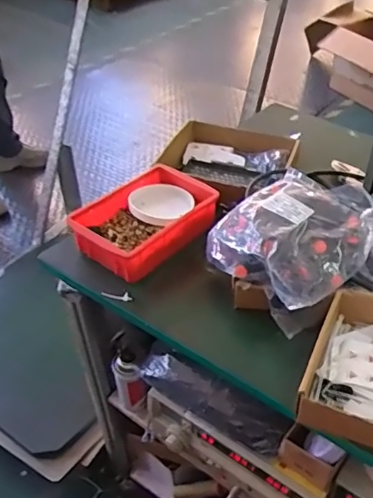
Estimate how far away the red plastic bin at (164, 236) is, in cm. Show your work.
Endpoints: (88, 258), (212, 187)
Actual size ≈ 21.8 cm
Apparent size = √((212 − 88)² + (258 − 187)²) = 143 px
Focal length ≈ 540 px
Distance = focal length × actual size ÷ apparent size = 540 × 21.8 ÷ 143 = 82.3 cm
